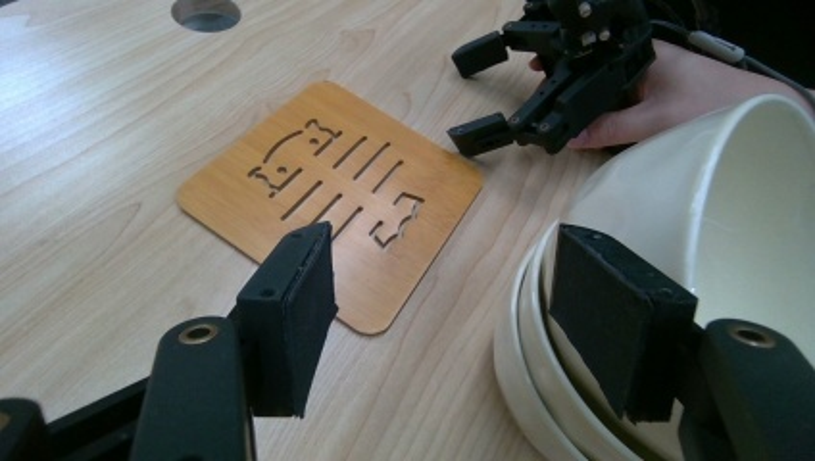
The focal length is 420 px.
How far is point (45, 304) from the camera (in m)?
0.191
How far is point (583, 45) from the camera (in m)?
0.242
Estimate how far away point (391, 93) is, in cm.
31.5
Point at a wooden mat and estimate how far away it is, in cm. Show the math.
Location: (327, 193)
Edge pixels: (249, 132), (432, 259)
Size in pixels = √((432 − 249)² + (259 − 132)²) = 223 px
Physical size ≈ 14.0 cm
Depth = focal length × physical size / size in pixels = 420 × 14.0 / 223 = 26.4 cm
